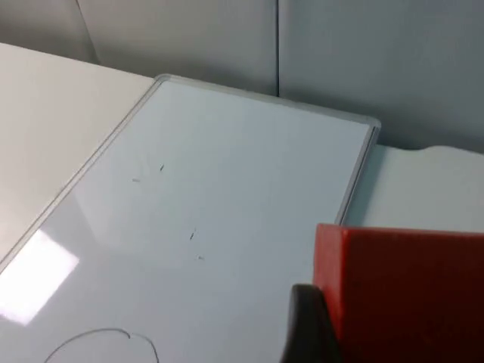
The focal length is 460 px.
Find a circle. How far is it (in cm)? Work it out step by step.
Location: (102, 344)
Endpoints: (60, 345), (153, 345)
Size in pixels = 153 − 60 = 93 px
Actual size ≈ 10.5 cm
Depth = focal length × actual size ÷ size in pixels = 460 × 10.5 ÷ 93 = 51.9 cm
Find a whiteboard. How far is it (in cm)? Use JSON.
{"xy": [228, 190], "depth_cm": 64.8}
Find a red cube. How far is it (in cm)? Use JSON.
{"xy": [408, 296], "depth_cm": 9.7}
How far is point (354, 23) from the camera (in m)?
0.64
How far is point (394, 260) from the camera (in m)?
0.10
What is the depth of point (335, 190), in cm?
63.6
